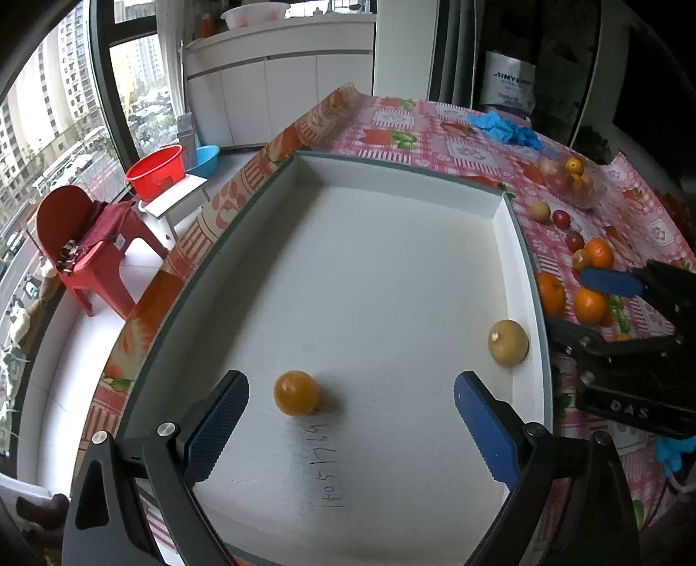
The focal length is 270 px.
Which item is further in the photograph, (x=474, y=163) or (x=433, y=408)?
(x=474, y=163)

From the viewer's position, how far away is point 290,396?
118 mm

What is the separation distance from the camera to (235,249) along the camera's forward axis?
18.2cm

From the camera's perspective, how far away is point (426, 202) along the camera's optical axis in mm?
244

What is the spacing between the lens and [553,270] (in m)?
0.20

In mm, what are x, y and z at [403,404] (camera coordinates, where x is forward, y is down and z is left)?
(136, 58, -29)

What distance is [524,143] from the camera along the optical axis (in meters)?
0.40

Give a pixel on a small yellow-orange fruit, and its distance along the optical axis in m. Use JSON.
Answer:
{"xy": [296, 393], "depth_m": 0.119}

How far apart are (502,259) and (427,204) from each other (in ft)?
0.29

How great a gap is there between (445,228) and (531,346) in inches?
5.13

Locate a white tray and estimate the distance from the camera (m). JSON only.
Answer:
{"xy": [392, 174], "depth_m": 0.232}

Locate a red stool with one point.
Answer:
(104,267)

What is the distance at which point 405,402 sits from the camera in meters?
0.14

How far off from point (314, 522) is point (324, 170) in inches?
10.92

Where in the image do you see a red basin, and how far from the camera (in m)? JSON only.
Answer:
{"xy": [157, 172], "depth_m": 0.906}

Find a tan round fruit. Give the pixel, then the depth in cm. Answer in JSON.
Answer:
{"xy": [508, 342], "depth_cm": 13.7}

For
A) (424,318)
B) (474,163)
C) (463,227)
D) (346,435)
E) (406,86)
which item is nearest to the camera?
(346,435)

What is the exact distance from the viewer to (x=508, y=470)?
5.6 cm

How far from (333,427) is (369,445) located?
21mm

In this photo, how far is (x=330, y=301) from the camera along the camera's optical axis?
174 millimetres

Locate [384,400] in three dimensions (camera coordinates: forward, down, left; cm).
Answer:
(13.7, 5.6, -1.8)

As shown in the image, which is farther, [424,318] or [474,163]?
[474,163]
